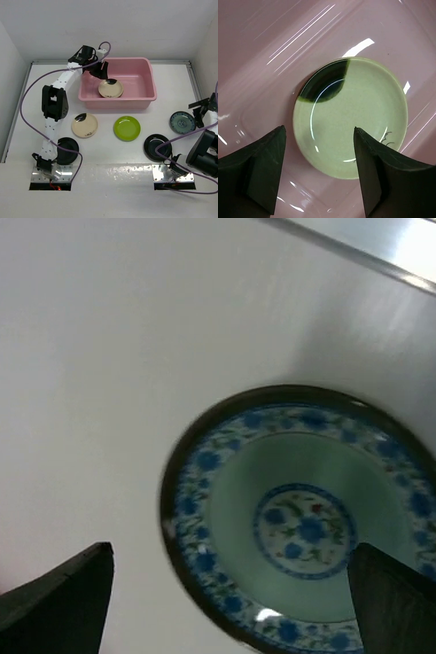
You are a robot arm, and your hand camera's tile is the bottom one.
the teal plate @ (311, 527) distance along gripper axis = 2 inches
the teal plate @ (311, 527) left or right of hand = right
